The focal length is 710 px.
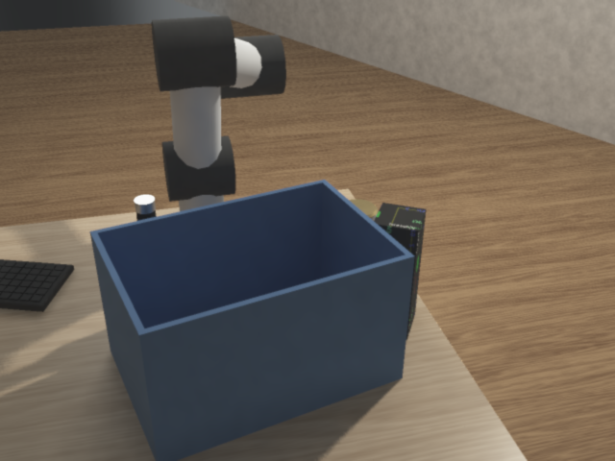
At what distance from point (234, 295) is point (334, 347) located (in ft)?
0.863

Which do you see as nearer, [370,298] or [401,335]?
[370,298]

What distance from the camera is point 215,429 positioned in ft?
3.102

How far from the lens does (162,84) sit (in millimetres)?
1064

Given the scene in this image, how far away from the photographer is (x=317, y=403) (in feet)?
3.332

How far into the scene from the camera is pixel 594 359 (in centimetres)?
207.7

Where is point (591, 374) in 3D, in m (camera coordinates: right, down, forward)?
(0.810, 0.410, 2.023)

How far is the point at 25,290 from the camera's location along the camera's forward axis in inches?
48.82

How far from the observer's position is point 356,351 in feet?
3.287

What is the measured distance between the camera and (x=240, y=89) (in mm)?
1257

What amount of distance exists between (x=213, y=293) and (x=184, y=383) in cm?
28.9

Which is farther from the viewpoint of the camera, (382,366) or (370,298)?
(382,366)

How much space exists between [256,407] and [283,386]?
0.153 feet

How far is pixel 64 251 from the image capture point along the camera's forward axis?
1380 mm

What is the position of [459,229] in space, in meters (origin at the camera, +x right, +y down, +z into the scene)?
(0.584, -0.005, 2.722)

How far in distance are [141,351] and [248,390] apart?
0.174 m

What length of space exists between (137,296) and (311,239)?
0.301m

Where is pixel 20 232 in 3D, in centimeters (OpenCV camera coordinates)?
(-57.9, 0.5, 143.8)

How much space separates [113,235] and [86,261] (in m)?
0.354

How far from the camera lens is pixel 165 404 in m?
0.885
